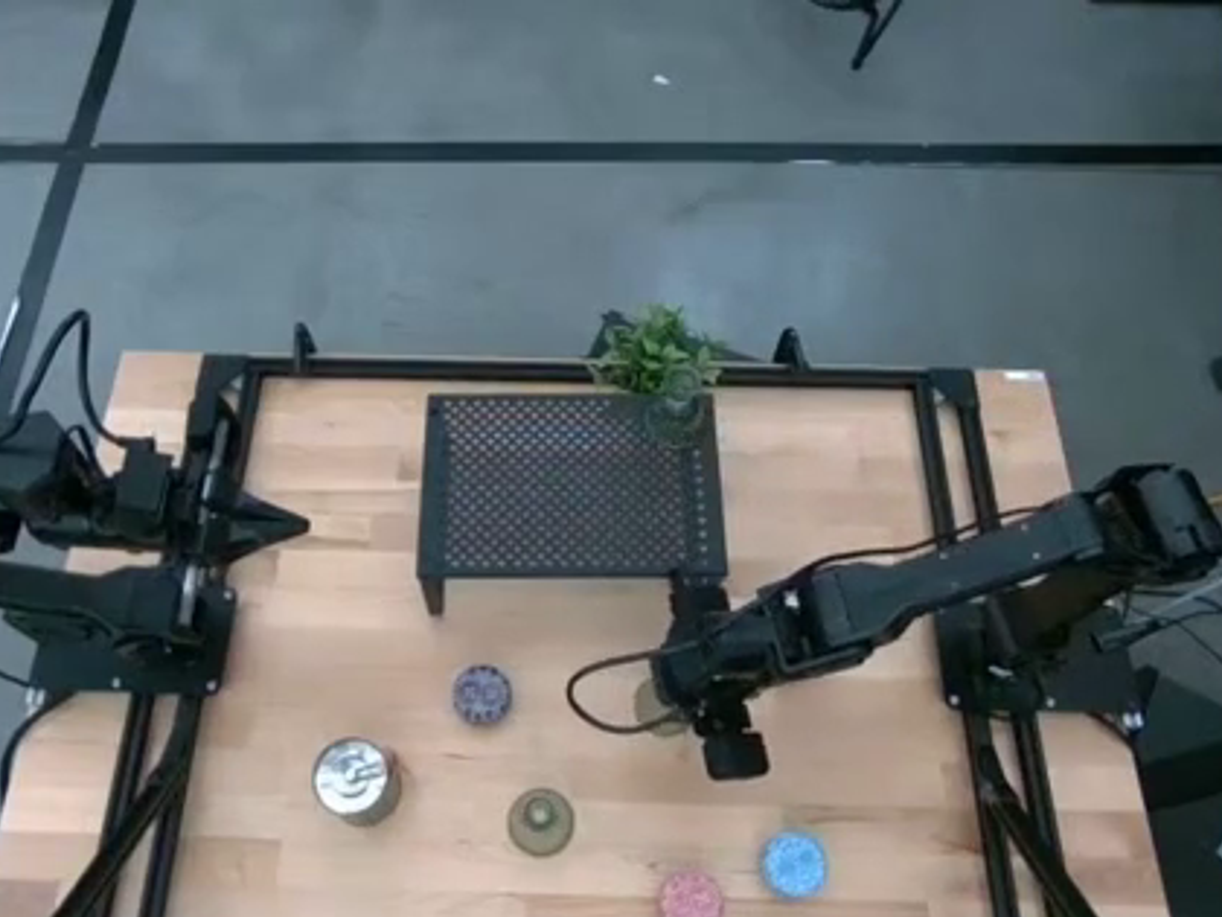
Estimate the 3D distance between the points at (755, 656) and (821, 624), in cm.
6.1
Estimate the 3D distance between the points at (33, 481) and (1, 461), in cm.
2.3
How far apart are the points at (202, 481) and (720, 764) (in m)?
0.502
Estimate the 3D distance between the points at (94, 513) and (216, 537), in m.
0.092
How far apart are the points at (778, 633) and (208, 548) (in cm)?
45.0
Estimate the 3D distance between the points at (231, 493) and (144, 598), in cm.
27.9
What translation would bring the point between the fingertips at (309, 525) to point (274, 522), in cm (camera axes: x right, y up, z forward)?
-2.9, 0.2, 0.5
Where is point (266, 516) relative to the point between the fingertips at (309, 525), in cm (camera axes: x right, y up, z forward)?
-3.2, 0.7, -0.5
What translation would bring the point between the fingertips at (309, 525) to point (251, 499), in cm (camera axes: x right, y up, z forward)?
-4.2, 2.0, -0.9
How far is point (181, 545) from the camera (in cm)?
68.8
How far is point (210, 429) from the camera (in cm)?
71.2
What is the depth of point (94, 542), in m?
0.705
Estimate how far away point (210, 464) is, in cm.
73.1
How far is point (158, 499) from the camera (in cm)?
64.4
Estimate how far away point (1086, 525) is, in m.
0.659
